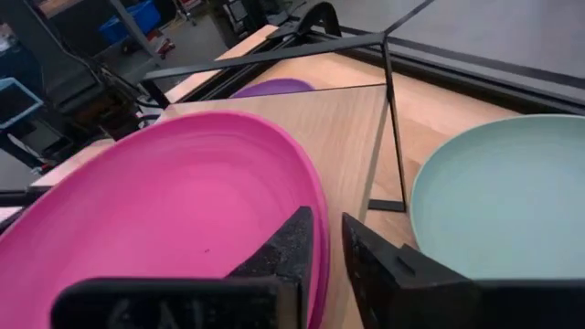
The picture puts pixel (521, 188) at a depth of 24.3 centimeters.
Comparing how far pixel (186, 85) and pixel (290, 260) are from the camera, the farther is pixel (186, 85).
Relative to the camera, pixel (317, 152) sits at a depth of 16.1 centimeters.
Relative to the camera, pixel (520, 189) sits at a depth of 24.3 centimeters.
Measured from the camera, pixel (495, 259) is 21.5 centimeters away.
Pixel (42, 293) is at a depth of 15.6 centimeters.
